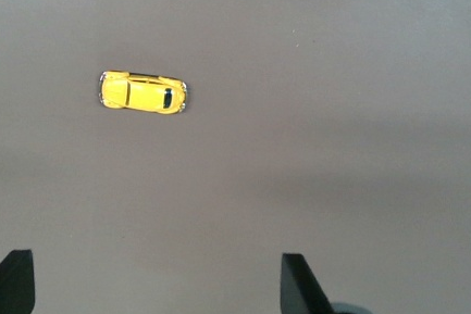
The yellow beetle car is roughly 45 mm across.
In the real world, the longest dimension of the yellow beetle car is about 109 mm.
Looking through the camera, the yellow beetle car is about 521 mm away.
